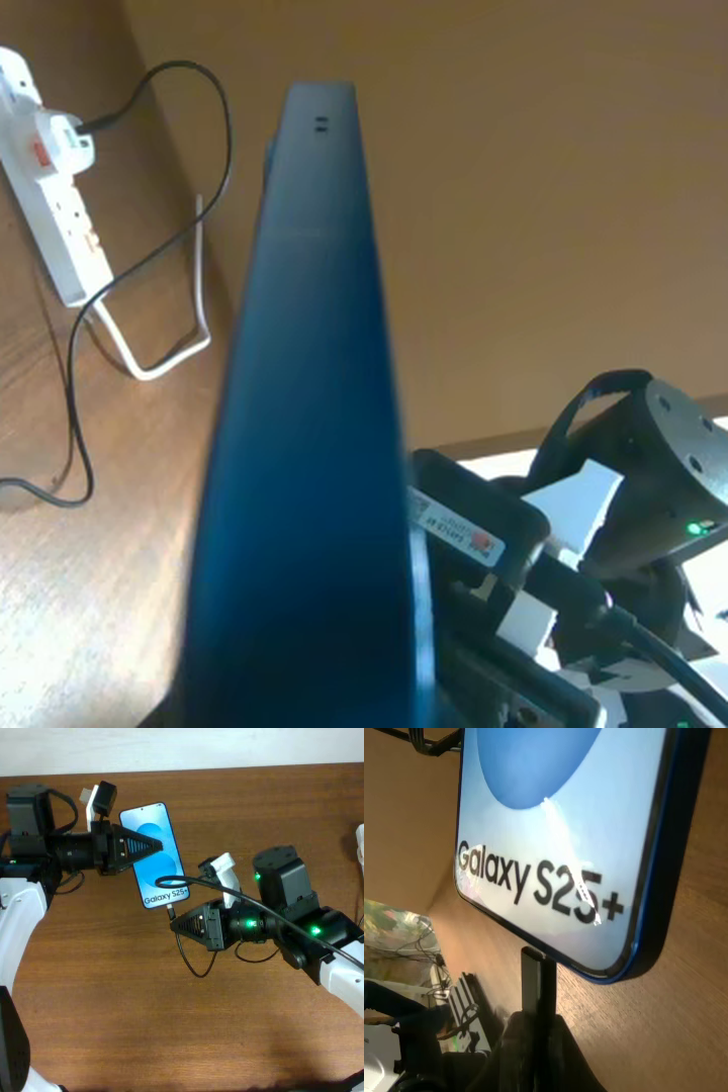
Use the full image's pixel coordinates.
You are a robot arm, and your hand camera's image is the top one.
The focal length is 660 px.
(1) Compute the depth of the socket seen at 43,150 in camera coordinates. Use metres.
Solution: Around 0.481 metres.
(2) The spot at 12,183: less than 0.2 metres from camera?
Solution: no
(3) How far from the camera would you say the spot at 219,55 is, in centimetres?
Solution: I'd estimate 83.0 centimetres.
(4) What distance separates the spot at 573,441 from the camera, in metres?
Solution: About 0.258 metres from the camera.
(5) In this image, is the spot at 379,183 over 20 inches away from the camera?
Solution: yes
